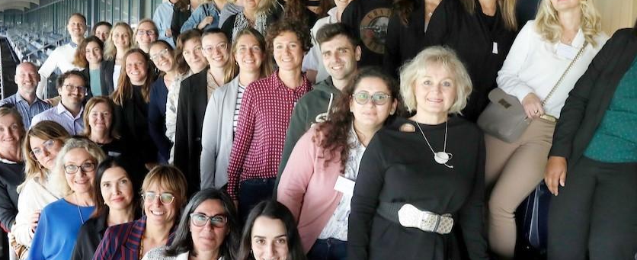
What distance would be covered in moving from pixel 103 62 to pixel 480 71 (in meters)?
3.56

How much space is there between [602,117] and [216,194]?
1.54 m

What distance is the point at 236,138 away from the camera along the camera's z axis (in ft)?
10.5

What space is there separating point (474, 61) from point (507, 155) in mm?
485

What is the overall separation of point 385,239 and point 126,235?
111cm

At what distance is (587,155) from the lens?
8.12 ft

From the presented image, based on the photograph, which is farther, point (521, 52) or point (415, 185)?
point (521, 52)

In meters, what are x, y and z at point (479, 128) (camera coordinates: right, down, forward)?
(0.63, -0.01, 2.51)

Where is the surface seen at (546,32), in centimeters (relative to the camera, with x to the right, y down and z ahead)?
(96, -41, 268)

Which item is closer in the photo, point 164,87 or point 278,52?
point 278,52

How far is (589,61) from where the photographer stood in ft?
8.72

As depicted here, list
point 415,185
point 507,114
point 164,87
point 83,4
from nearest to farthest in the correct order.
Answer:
1. point 415,185
2. point 507,114
3. point 164,87
4. point 83,4

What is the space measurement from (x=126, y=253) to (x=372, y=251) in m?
1.04

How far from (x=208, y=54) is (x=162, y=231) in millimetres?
1267

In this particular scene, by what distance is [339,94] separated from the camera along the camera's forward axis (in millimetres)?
2664

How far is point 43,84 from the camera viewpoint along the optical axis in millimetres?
6392

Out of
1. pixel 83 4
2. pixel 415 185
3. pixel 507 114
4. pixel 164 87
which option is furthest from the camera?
pixel 83 4

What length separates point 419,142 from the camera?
92.4 inches

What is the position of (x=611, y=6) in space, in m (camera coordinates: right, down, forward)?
(1.54, -0.65, 3.33)

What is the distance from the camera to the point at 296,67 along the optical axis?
3133mm

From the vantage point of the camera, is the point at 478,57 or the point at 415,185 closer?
the point at 415,185

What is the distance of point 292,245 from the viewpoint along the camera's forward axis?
2413mm

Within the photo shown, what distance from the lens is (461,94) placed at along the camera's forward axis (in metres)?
2.40
